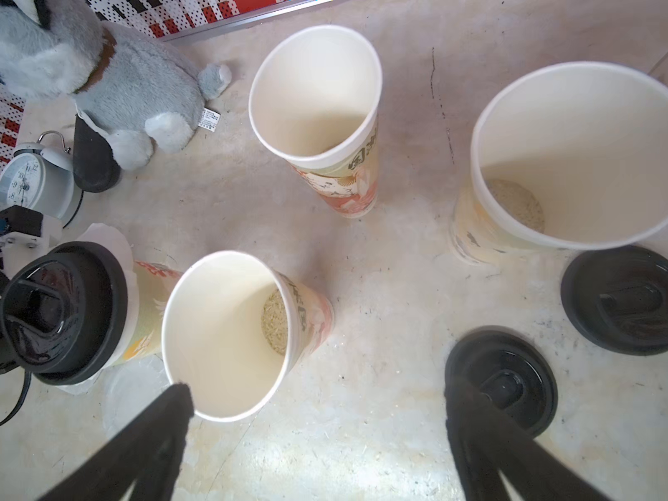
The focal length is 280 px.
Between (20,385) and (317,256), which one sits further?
(20,385)

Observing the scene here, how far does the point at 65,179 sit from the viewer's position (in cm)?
41.5

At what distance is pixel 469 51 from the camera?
34.4cm

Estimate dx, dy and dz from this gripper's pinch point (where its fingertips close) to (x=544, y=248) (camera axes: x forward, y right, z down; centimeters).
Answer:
(5.4, 11.2, -5.0)

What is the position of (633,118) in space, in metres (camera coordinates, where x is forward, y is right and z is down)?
(0.150, 0.149, -0.062)

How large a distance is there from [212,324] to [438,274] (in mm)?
227

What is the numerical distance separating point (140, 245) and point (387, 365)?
0.373 m

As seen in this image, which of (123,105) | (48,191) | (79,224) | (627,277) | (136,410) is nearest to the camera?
(627,277)

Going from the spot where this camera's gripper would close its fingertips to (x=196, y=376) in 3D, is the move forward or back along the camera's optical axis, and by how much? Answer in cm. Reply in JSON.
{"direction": "forward", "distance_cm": 7.7}

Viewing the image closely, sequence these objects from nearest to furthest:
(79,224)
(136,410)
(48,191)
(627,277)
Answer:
(627,277) < (136,410) < (48,191) < (79,224)

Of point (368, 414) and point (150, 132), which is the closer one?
point (368, 414)

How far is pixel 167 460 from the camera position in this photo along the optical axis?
0.270ft

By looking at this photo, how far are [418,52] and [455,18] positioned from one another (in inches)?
2.27

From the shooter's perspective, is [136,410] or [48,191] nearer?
[136,410]

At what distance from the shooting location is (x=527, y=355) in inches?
10.41

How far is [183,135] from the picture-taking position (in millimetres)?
383

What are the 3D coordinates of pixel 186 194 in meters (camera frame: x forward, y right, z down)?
(0.392, -0.215, -0.076)

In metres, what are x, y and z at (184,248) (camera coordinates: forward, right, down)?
(0.377, -0.209, -0.003)

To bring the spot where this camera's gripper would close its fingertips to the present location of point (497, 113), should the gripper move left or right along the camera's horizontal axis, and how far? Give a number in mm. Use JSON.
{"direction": "right", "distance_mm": 93}

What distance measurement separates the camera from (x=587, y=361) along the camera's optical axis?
0.270 meters

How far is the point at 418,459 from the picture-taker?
0.281 m

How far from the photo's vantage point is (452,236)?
0.956 feet

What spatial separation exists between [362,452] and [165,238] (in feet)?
1.165

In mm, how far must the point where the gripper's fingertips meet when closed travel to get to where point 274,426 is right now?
263

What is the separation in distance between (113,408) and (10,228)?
9.39 inches

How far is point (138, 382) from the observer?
356mm

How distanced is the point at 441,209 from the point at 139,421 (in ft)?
1.020
